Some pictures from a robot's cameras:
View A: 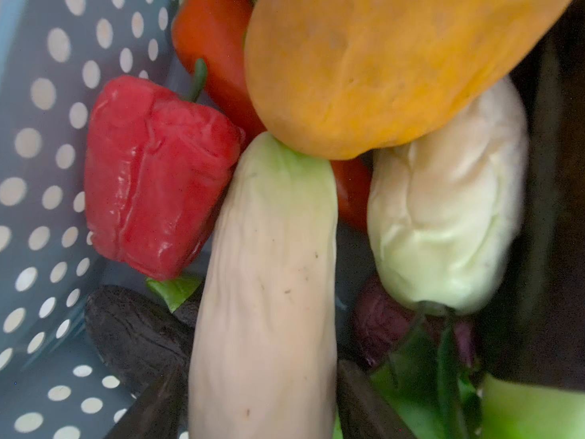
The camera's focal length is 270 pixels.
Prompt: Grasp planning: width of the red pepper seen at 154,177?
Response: 5.0 centimetres

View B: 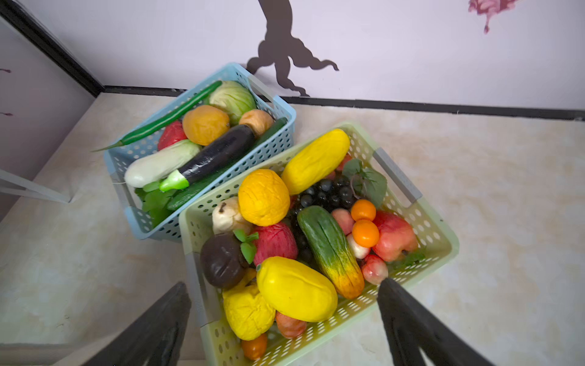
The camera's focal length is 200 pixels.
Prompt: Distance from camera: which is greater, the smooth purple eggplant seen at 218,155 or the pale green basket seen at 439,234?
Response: The smooth purple eggplant

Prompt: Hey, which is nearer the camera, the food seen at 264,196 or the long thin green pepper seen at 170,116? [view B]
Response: The food

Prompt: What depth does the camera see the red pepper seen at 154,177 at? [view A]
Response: 9.3 centimetres

